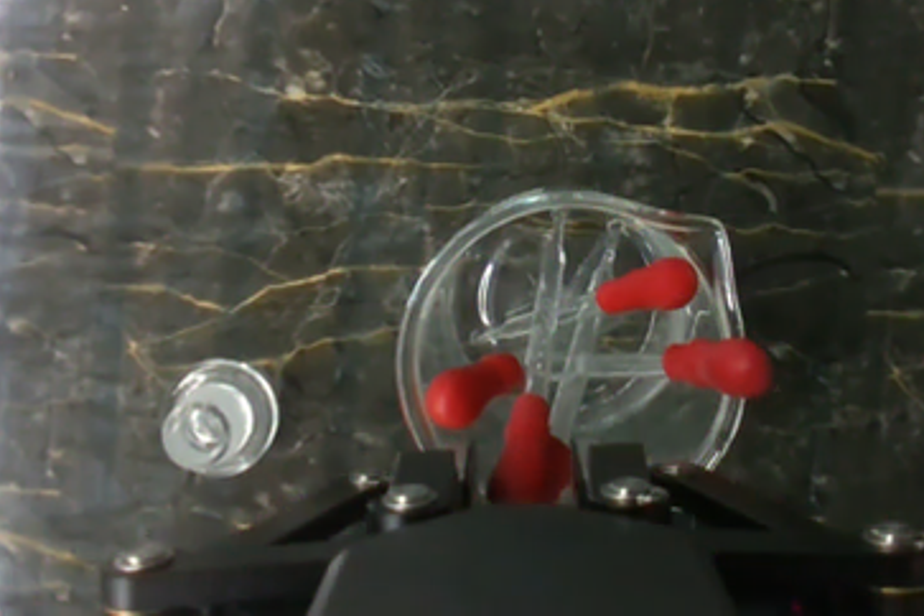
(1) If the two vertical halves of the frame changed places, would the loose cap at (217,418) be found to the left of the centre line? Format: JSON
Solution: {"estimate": "no"}
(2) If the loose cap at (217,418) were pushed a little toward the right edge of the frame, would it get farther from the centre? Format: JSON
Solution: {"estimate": "no"}
